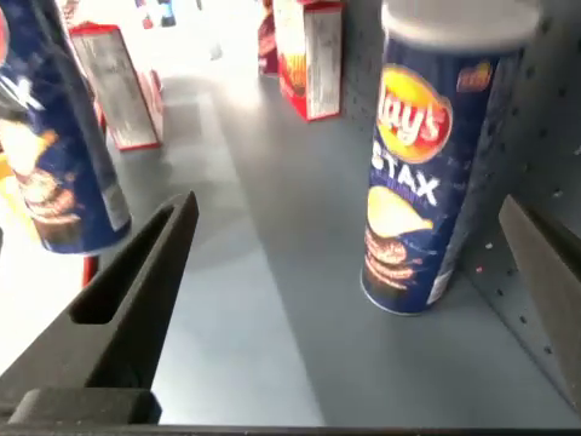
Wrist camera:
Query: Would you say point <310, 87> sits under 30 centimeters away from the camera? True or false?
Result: false
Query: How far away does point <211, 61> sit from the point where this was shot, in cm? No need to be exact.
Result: approximately 67 centimeters
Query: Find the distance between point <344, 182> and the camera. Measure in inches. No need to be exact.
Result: approximately 17 inches
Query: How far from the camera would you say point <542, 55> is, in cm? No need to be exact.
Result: approximately 20 centimeters
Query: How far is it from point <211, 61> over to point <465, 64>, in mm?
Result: approximately 577 millimeters
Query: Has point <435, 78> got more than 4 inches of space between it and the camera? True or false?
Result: true
